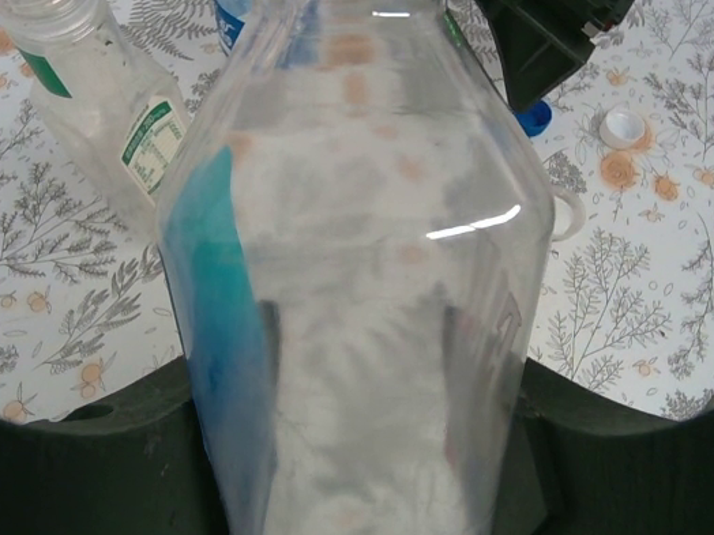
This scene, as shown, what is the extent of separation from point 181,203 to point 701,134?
0.482m

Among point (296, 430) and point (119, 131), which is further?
point (119, 131)

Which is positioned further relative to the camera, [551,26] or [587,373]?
[587,373]

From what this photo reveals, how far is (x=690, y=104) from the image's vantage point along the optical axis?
1.439 feet

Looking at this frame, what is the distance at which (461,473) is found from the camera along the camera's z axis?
7.3 cm

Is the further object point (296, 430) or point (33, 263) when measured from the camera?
point (33, 263)

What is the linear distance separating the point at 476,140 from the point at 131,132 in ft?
0.769

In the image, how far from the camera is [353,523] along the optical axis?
76 mm

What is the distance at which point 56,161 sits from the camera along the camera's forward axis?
38.3 cm

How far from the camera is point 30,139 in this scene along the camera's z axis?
38.7 centimetres

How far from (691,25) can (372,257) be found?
0.552m

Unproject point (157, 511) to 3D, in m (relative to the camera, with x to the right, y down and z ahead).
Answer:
(-0.024, 0.029, 0.064)

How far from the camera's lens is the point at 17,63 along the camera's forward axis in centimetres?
41.0

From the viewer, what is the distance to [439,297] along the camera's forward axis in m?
0.063

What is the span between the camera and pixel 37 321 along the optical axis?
34.3 cm

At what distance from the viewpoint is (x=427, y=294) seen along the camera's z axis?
6.3 cm

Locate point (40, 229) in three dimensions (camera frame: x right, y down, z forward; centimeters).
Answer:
(-21.9, -2.6, 36.4)

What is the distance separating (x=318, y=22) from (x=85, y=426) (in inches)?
2.19

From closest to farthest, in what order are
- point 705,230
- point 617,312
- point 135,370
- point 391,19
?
point 391,19 < point 135,370 < point 617,312 < point 705,230

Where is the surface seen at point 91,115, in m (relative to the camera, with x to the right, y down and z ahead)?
(-0.122, -0.070, 0.241)

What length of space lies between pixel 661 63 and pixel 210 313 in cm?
51.1

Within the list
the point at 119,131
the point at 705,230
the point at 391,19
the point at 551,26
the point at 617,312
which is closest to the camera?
the point at 391,19

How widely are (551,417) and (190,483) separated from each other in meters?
0.050
